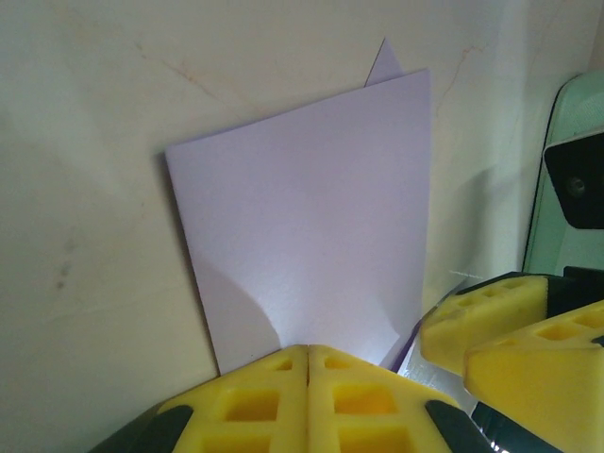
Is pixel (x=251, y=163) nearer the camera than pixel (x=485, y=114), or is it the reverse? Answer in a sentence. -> Checking pixel (x=251, y=163) against pixel (x=485, y=114), the one with less depth is pixel (x=251, y=163).
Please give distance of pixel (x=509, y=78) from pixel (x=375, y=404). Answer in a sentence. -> Measured in 3D, the distance from pixel (x=509, y=78) to pixel (x=375, y=404) is 0.187 metres.
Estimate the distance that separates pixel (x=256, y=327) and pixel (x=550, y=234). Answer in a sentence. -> Pixel (x=256, y=327) and pixel (x=550, y=234) are 0.331 metres apart.
